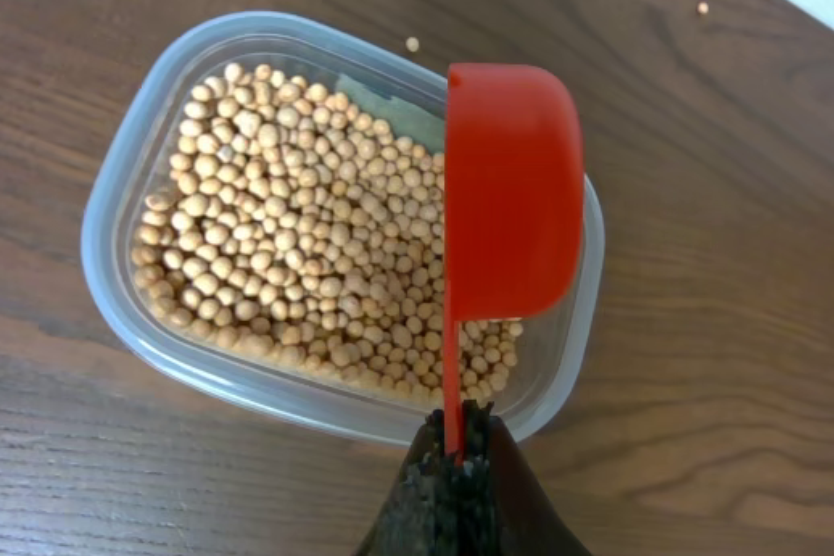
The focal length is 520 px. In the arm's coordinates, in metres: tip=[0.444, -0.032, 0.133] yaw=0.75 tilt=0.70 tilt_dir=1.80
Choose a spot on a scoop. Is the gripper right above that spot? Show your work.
Scoop: pixel (512, 149)
Going straight down, the gripper lands at: (444, 465)
Offset right in the picture: about 0.010 m
Offset up in the picture: about 0.059 m
Picture right, in the arm's axes = (cos(yaw), sin(yaw)) = (cos(0.75), sin(0.75)) = (0.732, 0.682)
Picture up, in the arm's axes = (-sin(yaw), cos(yaw)) = (-0.682, 0.732)
Move = offset right * picture right + offset up * picture up = 0.010 * (0.732, 0.682) + 0.059 * (-0.682, 0.732) = (-0.033, 0.050) m
Goal = tip + move = (0.444, -0.032) + (-0.033, 0.050) = (0.411, 0.018) m
Length of the move = sqrt((-0.033)^2 + 0.050^2) = 0.060 m
Lined up (within 0.02 m)? 0.060 >= 0.02, so no
